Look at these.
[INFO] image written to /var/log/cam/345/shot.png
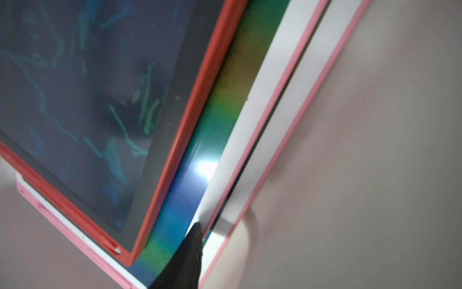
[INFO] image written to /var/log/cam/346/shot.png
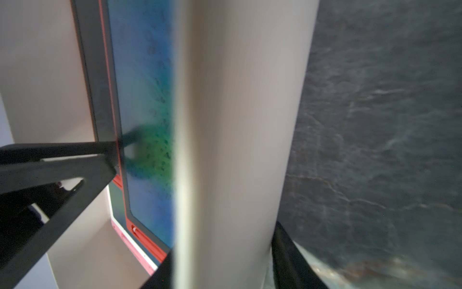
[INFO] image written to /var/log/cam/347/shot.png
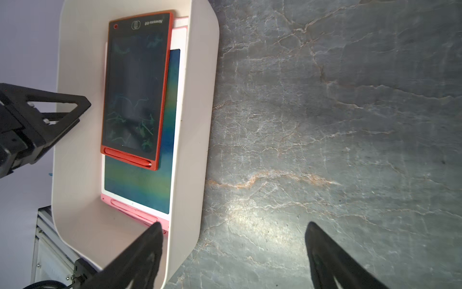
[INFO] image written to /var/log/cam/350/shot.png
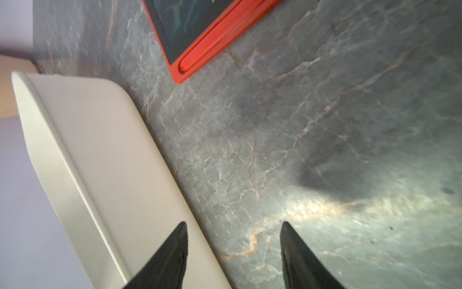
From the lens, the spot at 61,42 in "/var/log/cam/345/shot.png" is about 76 millimetres away.
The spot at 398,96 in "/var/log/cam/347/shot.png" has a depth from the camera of 157 millimetres.
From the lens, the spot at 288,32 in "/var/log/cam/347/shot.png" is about 194 millimetres away.
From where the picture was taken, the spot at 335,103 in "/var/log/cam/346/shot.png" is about 73 millimetres away.
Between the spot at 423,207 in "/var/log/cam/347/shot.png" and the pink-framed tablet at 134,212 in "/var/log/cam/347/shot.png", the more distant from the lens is the pink-framed tablet at 134,212 in "/var/log/cam/347/shot.png".
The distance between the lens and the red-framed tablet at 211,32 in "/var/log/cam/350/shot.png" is 113 millimetres.
